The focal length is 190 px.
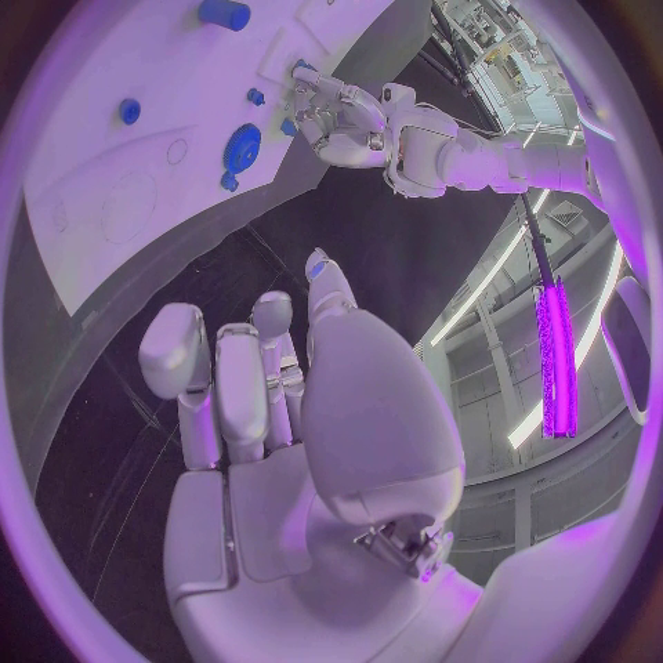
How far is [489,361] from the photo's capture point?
82.27 inches

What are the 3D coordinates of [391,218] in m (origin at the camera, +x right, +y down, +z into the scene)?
(0.383, -0.526, 0.979)

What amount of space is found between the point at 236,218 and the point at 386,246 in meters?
0.929

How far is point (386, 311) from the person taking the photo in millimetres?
1235

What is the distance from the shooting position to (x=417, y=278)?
1132 mm

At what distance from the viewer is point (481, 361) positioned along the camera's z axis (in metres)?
2.209

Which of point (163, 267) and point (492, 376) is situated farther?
point (492, 376)

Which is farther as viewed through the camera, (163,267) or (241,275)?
(241,275)

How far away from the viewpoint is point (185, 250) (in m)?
0.241

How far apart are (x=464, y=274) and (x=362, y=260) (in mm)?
772

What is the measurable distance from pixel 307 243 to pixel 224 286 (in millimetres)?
519

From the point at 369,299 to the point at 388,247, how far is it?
29.3 cm

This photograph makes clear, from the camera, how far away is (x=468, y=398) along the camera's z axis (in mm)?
2185

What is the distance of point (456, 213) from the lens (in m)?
0.938

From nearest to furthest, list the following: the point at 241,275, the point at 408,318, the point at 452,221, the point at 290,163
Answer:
the point at 290,163 < the point at 241,275 < the point at 452,221 < the point at 408,318

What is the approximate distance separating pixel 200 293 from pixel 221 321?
12.5 cm

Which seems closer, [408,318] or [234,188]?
[234,188]

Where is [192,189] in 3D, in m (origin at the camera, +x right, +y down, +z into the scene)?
(-0.161, -0.137, 0.166)

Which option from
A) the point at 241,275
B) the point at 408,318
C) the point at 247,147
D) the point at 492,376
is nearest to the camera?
the point at 247,147

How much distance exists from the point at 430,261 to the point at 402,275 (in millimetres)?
209

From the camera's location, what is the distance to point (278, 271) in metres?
0.906

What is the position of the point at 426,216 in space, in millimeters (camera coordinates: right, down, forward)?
(611, -563, 963)

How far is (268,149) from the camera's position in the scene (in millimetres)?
249
